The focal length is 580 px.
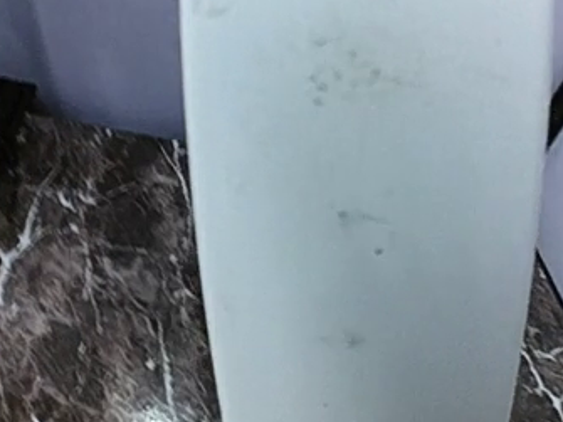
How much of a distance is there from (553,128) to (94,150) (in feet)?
2.14

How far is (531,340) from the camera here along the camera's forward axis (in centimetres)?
64.9

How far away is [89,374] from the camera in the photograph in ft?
1.50

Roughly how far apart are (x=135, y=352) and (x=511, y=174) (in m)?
0.48

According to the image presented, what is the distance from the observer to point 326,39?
51 mm

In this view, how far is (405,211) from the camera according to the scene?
56mm

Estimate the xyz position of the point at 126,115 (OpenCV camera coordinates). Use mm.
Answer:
(-201, -120, 722)

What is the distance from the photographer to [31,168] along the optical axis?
59.0 cm

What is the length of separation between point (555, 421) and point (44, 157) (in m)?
0.64

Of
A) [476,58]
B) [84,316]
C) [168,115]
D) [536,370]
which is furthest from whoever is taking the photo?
[168,115]

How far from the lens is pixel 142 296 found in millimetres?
530

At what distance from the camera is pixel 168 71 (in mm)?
675

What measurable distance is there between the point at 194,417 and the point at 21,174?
12.42 inches

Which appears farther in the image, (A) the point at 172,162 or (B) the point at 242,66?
(A) the point at 172,162

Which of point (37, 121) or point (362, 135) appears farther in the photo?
point (37, 121)

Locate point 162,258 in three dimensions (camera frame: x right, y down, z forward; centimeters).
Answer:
(-12.0, 4.8, 57.2)

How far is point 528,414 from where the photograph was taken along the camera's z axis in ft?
1.85

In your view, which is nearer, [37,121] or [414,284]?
[414,284]

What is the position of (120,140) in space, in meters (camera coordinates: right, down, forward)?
(-0.194, -0.081, 0.671)

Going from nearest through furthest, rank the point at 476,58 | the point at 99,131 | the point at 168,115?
the point at 476,58 < the point at 99,131 < the point at 168,115

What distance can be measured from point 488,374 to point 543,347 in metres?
0.67

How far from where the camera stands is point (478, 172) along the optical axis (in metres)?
0.05

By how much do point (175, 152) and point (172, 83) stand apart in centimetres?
8.5
